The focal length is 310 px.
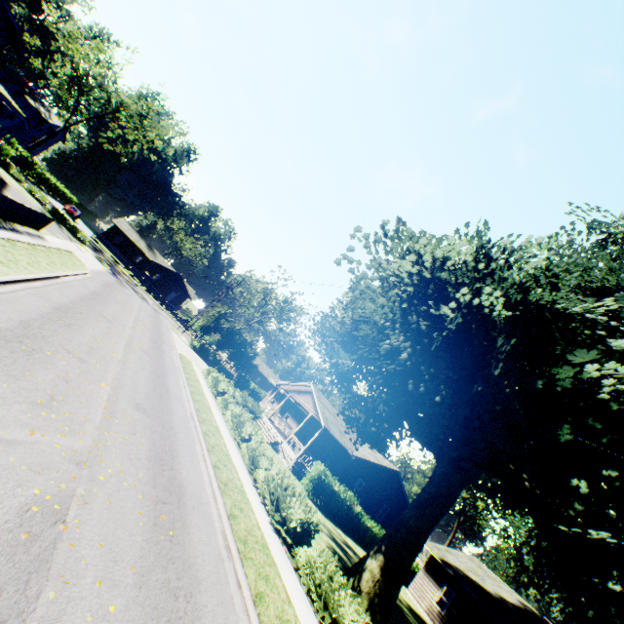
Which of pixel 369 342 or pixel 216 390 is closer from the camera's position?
pixel 369 342

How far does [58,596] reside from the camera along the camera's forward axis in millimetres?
3877

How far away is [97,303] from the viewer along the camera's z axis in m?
18.0

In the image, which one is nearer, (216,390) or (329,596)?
(329,596)

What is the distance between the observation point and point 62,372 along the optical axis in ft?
27.5

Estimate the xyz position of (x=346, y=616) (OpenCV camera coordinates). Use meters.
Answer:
(0.97, 8.55, 8.76)

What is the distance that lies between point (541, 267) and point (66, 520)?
650 inches

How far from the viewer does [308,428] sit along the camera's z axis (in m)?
37.9

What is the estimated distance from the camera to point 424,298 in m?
12.6

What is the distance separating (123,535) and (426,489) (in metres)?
13.4

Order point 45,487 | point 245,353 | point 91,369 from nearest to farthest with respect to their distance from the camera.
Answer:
point 45,487 → point 91,369 → point 245,353

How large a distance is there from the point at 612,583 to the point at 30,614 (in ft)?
50.0

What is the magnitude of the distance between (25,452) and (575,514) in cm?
1394

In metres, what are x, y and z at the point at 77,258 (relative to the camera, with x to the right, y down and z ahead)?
(-17.73, -4.02, 23.59)

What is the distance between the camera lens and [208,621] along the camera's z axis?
5551 mm

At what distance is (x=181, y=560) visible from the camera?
20.6 feet

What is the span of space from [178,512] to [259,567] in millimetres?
2819

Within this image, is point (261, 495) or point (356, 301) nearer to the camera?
point (261, 495)

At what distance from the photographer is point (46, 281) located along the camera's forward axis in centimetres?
1359

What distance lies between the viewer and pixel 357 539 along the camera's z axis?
25.0 metres

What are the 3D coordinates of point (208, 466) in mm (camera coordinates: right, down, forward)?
(-3820, 5684, 11477)

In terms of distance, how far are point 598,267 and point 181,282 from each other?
6496 cm

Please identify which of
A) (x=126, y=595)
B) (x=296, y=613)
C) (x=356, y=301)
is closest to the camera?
(x=126, y=595)
